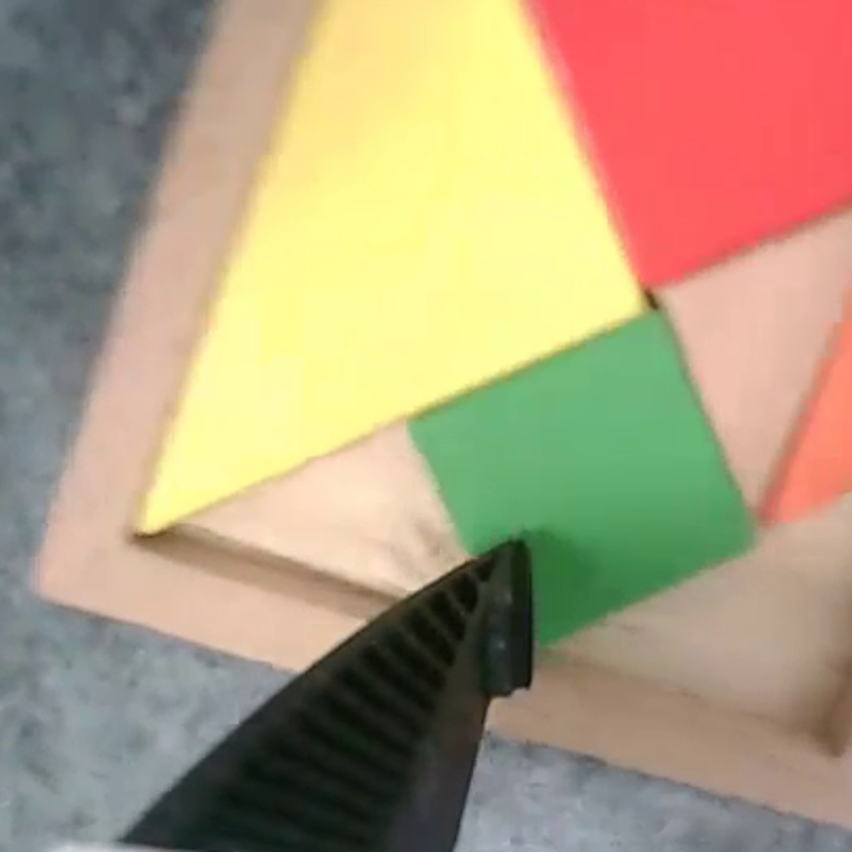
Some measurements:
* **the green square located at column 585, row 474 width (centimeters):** 3.9
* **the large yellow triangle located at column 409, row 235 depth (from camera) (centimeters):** 12.8
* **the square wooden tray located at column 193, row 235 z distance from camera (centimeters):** 12.4
